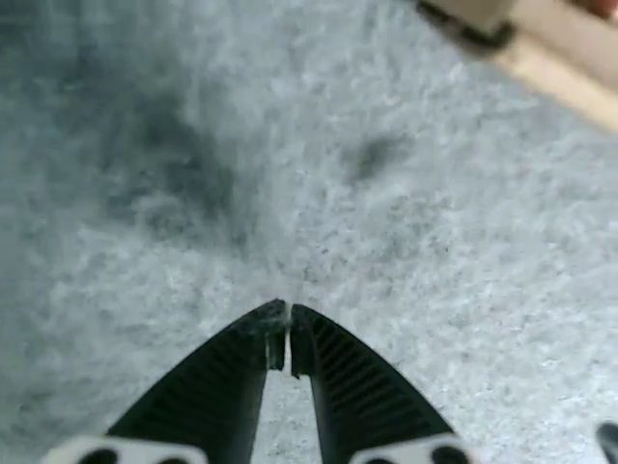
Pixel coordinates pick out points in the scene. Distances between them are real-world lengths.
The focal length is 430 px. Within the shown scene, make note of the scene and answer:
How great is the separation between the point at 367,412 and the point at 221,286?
0.256ft

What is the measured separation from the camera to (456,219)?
5.22 inches

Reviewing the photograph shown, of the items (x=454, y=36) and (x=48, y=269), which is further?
(x=48, y=269)

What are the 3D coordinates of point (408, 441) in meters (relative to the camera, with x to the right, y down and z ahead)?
(0.016, 0.038, 0.080)

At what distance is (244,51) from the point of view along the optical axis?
0.108 m

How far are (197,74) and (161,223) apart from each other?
0.160 ft

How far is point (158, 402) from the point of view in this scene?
0.282 feet

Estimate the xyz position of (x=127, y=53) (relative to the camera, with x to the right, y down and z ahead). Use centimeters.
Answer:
(-4.8, -4.5, 10.9)

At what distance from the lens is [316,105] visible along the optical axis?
115mm

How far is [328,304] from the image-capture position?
6.02 inches

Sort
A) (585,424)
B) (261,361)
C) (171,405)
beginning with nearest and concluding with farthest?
(171,405) < (261,361) < (585,424)

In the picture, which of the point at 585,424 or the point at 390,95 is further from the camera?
the point at 585,424

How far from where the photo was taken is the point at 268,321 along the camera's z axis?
113mm

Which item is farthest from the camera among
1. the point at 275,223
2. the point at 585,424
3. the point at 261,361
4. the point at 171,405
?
the point at 585,424

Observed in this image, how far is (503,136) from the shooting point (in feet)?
0.388

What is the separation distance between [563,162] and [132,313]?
14.9 cm

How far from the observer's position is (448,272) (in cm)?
14.3

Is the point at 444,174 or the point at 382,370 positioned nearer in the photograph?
the point at 382,370

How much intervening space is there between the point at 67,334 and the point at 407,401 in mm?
136

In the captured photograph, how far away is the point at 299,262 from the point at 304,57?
6.4 cm

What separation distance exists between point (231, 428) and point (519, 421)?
14.6 centimetres

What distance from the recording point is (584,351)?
160 millimetres

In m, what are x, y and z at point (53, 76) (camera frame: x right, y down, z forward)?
(-0.069, -0.040, 0.113)
